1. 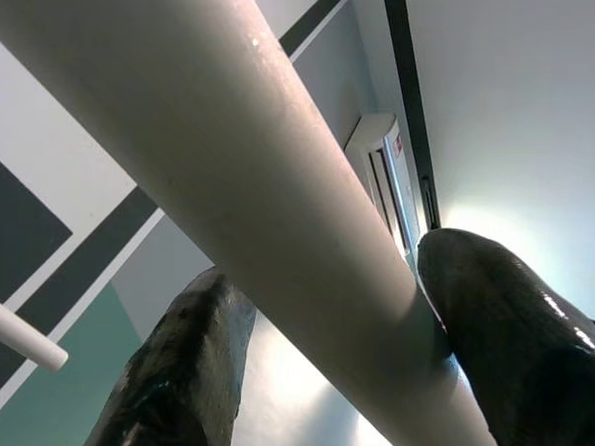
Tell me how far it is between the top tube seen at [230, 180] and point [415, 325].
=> 0.046m
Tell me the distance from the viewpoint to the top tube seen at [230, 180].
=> 0.059m
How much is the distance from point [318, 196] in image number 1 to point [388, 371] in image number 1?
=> 0.038m
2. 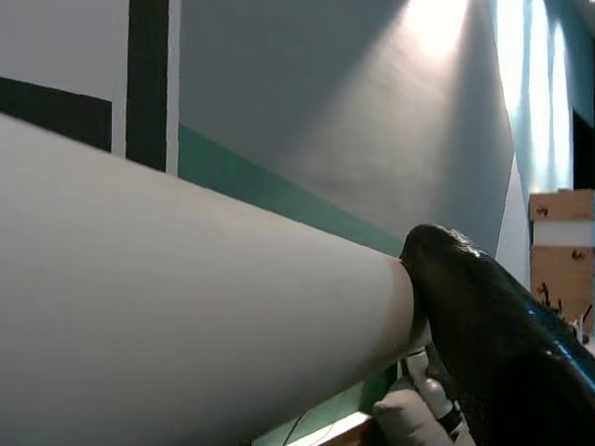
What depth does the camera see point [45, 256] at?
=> 0.052m
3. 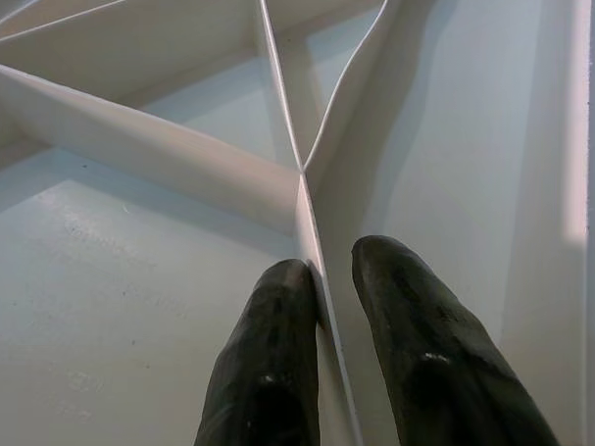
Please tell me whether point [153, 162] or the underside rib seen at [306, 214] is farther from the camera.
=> Point [153, 162]
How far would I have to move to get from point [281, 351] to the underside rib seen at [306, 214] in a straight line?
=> 0.041m
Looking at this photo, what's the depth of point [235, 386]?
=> 0.062m
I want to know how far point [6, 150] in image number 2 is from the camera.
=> 0.062m
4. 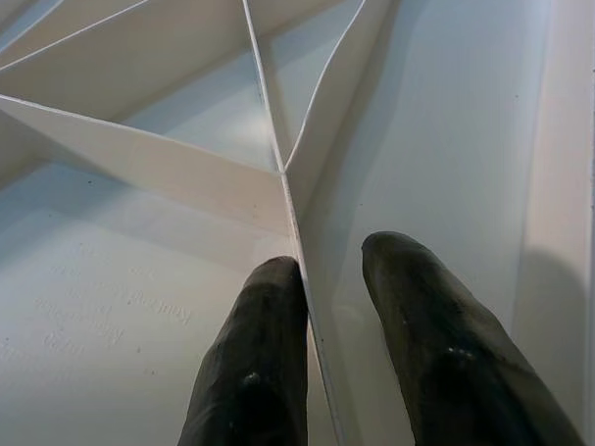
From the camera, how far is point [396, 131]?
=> 0.148m
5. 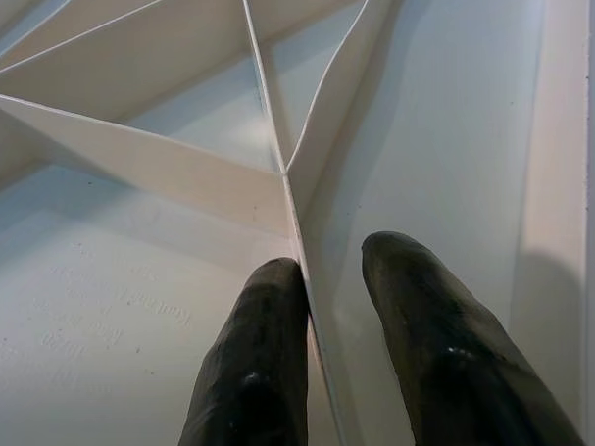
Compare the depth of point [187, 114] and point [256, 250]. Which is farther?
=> Point [187, 114]
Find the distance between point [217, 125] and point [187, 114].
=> 0.015m
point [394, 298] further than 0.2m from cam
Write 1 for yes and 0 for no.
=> 0
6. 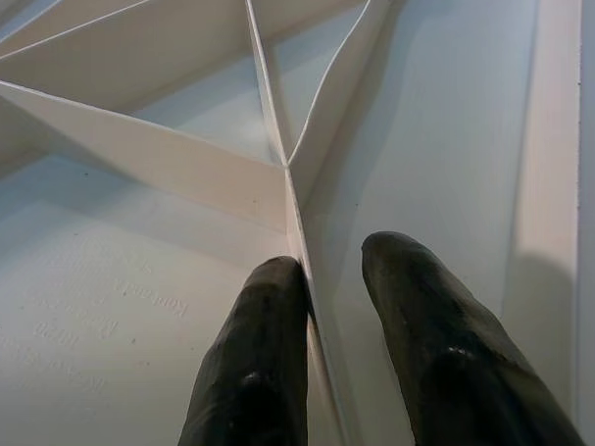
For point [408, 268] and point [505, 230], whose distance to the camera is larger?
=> Point [505, 230]
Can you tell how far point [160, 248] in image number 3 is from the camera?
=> 0.120m
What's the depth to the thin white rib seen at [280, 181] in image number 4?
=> 0.106m
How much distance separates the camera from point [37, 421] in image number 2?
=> 0.053m
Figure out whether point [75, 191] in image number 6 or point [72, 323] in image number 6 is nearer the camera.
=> Point [72, 323] in image number 6
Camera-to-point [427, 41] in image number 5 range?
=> 0.179m
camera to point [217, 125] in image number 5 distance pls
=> 0.159m
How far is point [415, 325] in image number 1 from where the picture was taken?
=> 0.077m
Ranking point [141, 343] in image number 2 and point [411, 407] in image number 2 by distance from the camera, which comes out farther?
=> Point [411, 407] in image number 2
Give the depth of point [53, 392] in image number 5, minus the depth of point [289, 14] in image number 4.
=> -0.074m
